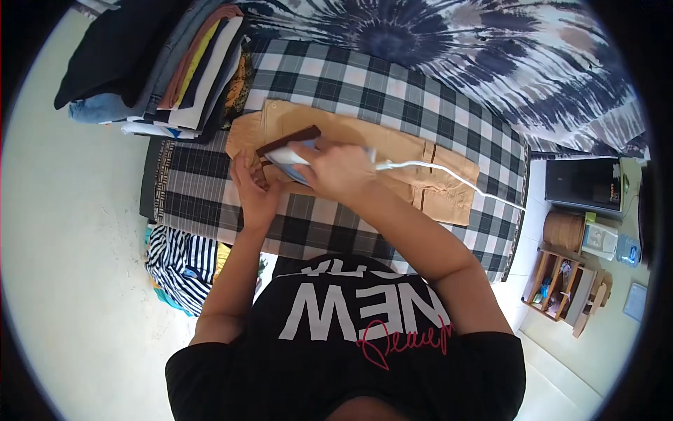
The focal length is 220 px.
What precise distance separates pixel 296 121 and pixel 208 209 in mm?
268

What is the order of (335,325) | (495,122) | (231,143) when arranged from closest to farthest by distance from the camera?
(335,325)
(231,143)
(495,122)

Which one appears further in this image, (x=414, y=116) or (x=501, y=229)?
(x=501, y=229)

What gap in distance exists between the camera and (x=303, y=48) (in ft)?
1.305

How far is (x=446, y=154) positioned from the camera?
439mm

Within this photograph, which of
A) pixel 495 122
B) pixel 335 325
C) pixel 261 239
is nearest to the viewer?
pixel 335 325

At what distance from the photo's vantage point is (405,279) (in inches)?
11.74

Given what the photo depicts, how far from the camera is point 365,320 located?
240mm

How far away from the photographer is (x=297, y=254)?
0.453 metres

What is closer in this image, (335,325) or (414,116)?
(335,325)

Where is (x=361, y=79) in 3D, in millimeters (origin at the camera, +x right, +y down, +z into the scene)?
(78, -311, 420)

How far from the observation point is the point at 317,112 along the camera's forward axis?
0.415 m

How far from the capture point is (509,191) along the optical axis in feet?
1.597

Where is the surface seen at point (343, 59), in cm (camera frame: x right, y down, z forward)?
(3.8, -36.7, 41.0)

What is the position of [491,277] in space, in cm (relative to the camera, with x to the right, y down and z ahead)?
(52.9, 19.8, 52.2)

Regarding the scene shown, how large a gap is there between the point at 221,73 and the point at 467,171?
571 mm

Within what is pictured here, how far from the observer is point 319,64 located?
40.7cm

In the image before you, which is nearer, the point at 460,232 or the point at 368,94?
the point at 368,94

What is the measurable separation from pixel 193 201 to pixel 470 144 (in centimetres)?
70.7

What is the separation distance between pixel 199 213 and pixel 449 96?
0.689 metres

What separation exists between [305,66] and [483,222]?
2.029 feet

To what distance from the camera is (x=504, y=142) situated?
1.554 feet

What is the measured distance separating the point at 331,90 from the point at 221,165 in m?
0.289
